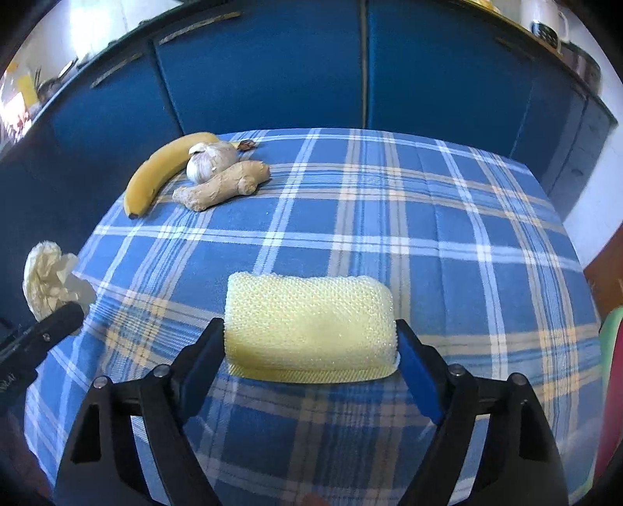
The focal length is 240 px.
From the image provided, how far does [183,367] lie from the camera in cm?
7.1

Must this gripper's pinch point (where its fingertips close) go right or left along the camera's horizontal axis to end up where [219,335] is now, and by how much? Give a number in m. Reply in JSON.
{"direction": "left", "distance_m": 0.042}

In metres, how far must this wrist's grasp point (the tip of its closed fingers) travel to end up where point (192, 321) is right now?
0.07

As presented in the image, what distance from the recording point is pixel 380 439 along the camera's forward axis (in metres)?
0.09

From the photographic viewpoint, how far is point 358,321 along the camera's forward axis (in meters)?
0.10

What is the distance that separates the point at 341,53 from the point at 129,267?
44.9cm

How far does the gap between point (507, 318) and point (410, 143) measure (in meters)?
0.21

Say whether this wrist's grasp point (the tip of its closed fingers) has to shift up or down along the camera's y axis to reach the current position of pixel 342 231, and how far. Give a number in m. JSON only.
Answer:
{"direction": "up", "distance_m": 0.055}

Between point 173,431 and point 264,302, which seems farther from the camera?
point 264,302

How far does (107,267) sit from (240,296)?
0.17m

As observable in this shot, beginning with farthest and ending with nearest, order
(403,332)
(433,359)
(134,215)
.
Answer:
(134,215) > (403,332) > (433,359)

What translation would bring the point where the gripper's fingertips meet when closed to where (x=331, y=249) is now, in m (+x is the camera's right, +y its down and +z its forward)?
(0.013, -0.042, 0.026)

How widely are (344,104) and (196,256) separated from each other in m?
0.41

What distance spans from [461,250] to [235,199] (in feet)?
0.60

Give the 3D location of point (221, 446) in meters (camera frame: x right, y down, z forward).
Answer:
(-0.046, 0.097, 0.088)

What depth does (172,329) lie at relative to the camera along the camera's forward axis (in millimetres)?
131

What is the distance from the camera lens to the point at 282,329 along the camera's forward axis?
0.10 meters

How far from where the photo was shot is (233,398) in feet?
0.34

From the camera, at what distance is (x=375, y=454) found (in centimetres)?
8.2

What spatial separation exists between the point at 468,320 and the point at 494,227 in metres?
0.09

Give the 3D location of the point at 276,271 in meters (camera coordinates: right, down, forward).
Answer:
(-0.021, 0.009, 0.150)

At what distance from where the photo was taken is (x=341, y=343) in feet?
0.32

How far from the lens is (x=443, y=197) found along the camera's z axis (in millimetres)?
174

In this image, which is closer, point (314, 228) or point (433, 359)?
point (433, 359)

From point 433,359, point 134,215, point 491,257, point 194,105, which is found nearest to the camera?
point 433,359

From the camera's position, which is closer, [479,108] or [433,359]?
[433,359]

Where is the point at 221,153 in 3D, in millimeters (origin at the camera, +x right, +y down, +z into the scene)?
(-83, -97, 197)
